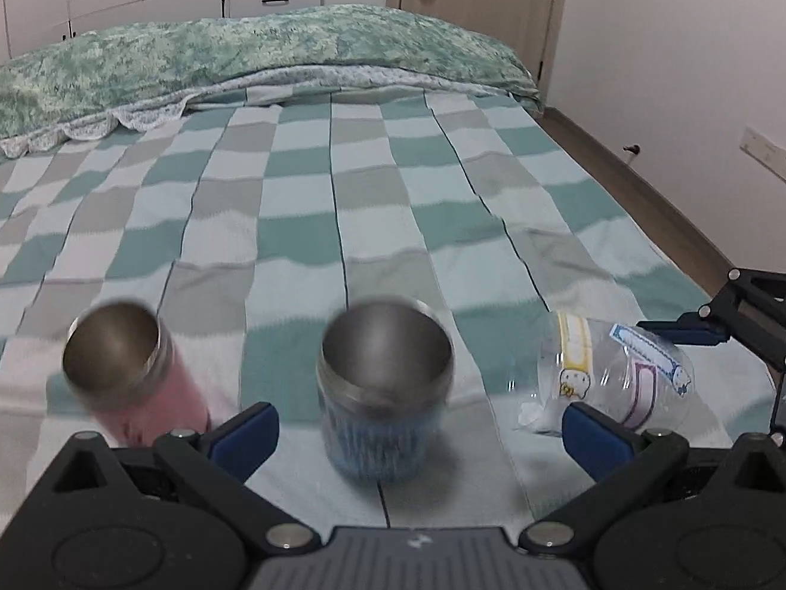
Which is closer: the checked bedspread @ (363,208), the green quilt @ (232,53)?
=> The checked bedspread is closest.
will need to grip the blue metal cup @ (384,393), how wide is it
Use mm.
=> About 74 mm, judging by the image.
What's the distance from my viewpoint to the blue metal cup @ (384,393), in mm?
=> About 227 mm.
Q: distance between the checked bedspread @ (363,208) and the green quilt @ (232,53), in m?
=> Looks like 0.605 m.
